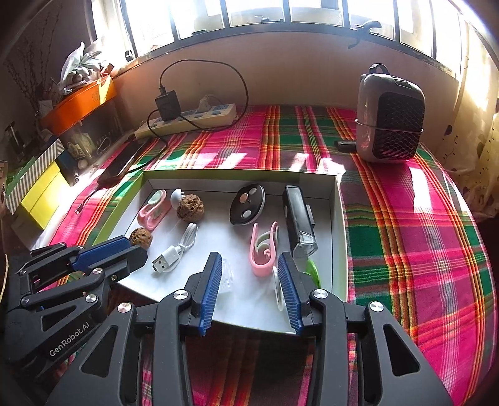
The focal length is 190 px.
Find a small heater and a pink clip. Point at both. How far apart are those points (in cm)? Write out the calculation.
Small heater: at (390, 105), depth: about 16.3 cm
Pink clip: at (262, 253), depth: about 15.8 cm
Difference across the image: about 23.5 cm
Depth difference = 16.3 - 15.8 = 0.5 cm
Total distance = sqrt(difference across the image^2 + depth difference^2) = sqrt(23.5^2 + 0.5^2) = 23.5 cm
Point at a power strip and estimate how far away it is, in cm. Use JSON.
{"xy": [219, 116], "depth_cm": 35.5}
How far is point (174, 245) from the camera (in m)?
0.188
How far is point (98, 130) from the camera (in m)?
0.398
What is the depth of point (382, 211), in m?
0.180
